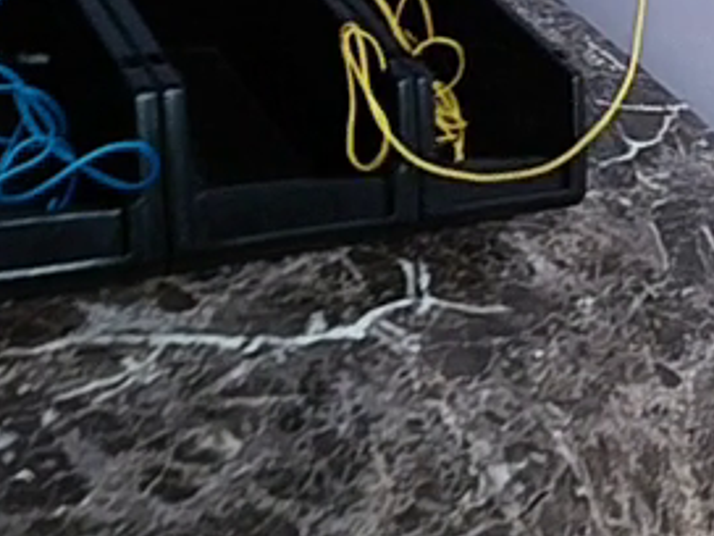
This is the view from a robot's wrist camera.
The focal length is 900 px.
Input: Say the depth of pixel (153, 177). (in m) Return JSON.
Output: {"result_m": 0.304}
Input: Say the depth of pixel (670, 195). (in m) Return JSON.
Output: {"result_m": 0.571}
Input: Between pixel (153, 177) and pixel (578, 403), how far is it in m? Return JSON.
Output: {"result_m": 0.216}
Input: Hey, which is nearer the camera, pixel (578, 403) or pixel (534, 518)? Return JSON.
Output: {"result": "pixel (534, 518)"}
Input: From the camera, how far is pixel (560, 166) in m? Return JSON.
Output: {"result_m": 0.452}
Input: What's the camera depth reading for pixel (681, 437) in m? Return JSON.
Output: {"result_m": 0.407}
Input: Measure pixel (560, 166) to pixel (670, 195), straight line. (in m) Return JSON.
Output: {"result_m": 0.158}
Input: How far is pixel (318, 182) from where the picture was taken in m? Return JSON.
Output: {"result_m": 0.362}
